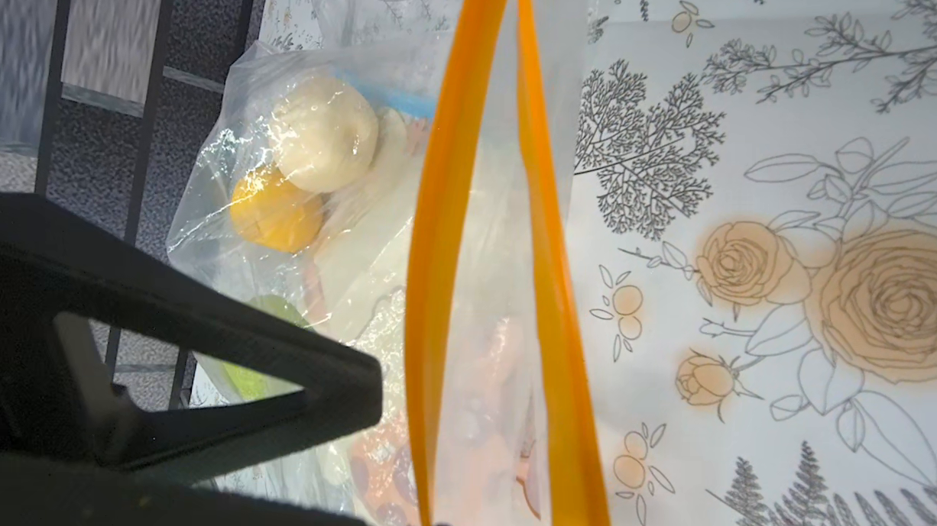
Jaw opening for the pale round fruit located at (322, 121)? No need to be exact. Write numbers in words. Seven centimetres
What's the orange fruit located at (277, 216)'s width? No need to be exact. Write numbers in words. Six centimetres
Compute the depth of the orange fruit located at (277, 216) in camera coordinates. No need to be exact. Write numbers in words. Thirty-four centimetres
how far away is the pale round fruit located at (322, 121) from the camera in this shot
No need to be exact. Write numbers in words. Thirty-two centimetres
